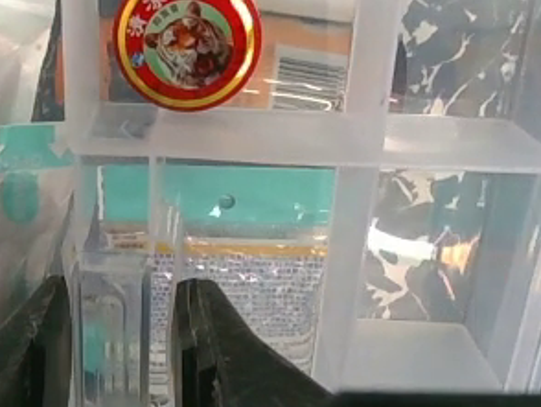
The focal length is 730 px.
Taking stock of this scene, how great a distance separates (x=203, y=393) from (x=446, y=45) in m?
0.186

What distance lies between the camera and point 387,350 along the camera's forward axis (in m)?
0.281

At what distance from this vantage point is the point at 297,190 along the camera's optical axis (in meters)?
0.221

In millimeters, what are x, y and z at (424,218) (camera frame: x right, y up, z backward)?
(55, -5, -275)

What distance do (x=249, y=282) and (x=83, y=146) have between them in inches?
4.35

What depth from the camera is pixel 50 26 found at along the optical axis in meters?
0.131

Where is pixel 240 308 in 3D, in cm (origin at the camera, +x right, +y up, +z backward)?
(-1.0, -3.4, -23.4)

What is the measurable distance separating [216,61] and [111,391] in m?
0.070

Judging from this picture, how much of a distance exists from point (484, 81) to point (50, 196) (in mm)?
173

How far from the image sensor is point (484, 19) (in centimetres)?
24.8

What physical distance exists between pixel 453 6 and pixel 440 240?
0.278 feet

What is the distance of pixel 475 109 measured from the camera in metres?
0.259

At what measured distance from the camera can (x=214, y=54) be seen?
12.8 cm

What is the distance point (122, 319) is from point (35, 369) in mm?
42

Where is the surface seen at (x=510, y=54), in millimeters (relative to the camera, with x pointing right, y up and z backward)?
(79, 49, -253)

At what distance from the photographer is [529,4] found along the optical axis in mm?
247

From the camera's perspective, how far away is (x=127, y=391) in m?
0.147

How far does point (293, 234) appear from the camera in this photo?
227 mm

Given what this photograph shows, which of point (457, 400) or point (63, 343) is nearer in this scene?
point (457, 400)
